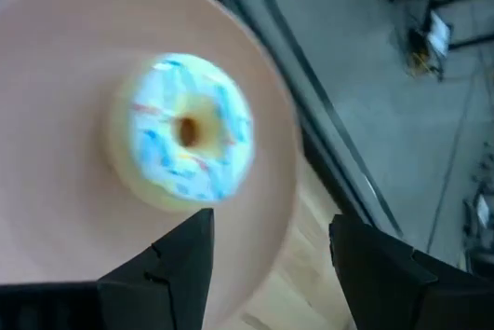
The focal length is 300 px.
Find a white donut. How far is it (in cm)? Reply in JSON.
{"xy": [180, 152], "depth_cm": 14.8}
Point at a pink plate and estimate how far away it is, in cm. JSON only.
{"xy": [50, 224], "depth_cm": 14.3}
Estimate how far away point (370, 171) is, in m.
2.138
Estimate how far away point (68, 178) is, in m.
0.149
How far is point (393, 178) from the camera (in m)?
2.365
